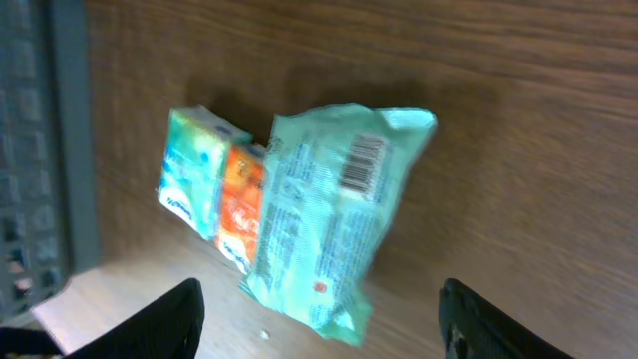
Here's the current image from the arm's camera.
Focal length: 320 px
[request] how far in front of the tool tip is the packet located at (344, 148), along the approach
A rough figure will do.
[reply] 2 inches
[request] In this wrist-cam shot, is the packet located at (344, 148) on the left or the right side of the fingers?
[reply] right
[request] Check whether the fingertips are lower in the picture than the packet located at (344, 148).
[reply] yes
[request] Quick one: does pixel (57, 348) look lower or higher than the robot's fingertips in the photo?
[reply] lower
